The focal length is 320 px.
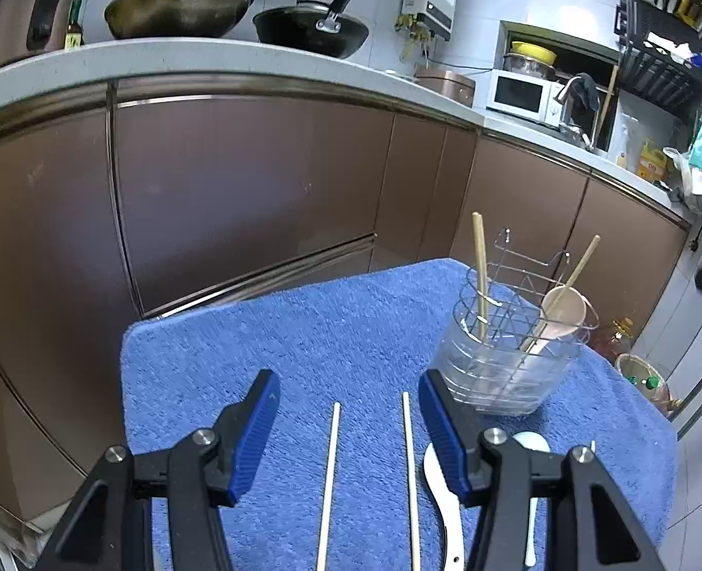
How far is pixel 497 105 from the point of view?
4.431 ft

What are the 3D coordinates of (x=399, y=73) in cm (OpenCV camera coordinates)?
(24.9, -109.4, 134.2)

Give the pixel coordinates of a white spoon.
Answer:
[532, 441]

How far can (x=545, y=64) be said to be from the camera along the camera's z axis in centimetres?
112.3

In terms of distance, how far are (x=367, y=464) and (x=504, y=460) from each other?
0.652 feet

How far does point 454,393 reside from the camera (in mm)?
280

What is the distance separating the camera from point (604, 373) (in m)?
0.357

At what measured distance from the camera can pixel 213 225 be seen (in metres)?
0.429

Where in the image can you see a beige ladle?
(562,315)

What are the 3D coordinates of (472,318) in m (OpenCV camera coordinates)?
(0.104, 0.028, 0.256)

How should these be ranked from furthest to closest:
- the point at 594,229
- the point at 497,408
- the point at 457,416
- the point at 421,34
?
the point at 421,34, the point at 594,229, the point at 497,408, the point at 457,416

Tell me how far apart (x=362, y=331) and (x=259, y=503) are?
0.240 metres

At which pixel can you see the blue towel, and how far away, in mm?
(302, 348), 341 mm

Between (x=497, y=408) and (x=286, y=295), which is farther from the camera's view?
(x=286, y=295)

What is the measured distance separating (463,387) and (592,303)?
1035 millimetres

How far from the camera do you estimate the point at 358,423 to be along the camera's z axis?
268 mm

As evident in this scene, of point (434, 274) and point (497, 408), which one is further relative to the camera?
point (434, 274)

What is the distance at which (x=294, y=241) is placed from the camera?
57.9cm

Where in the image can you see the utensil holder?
(507,352)

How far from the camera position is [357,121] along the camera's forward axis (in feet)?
1.808

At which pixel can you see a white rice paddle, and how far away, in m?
(443,511), 0.190 m

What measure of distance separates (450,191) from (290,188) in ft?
2.336
